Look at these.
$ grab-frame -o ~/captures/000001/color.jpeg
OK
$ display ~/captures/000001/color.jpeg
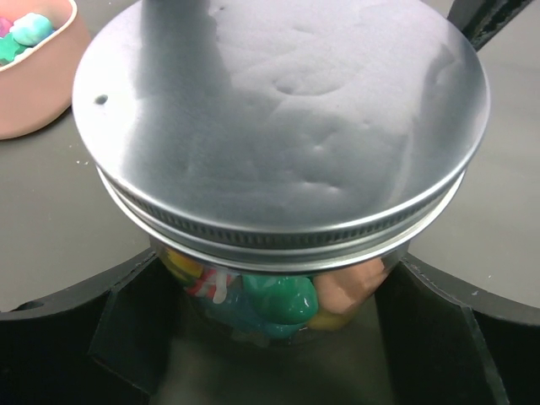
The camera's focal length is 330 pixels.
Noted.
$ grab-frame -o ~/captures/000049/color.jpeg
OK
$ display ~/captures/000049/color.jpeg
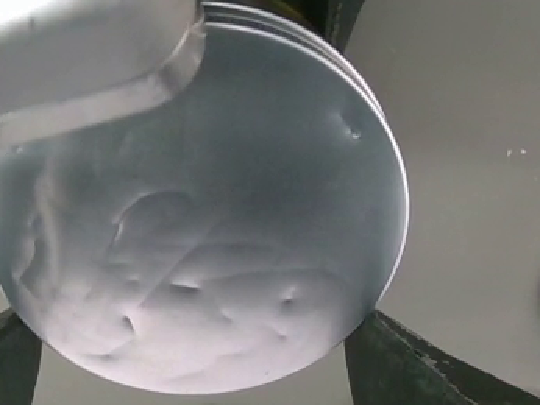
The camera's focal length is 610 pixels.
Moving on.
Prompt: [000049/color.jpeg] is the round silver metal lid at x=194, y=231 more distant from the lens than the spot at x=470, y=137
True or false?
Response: False

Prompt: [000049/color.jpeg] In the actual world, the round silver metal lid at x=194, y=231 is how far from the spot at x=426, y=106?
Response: About 0.134 m

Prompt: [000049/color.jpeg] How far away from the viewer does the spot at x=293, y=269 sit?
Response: About 0.120 m

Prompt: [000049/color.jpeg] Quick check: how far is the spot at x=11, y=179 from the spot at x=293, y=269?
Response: About 0.056 m

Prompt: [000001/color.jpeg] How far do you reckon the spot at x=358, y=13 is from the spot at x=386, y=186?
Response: About 0.048 m

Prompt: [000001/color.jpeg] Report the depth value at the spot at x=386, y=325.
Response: About 0.120 m

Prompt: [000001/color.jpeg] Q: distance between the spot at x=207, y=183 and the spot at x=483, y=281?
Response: About 0.114 m

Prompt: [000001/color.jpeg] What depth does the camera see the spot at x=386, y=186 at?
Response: About 0.061 m

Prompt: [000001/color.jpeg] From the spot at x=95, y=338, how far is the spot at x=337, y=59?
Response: About 0.085 m

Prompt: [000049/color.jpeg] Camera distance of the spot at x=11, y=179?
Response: About 0.107 m

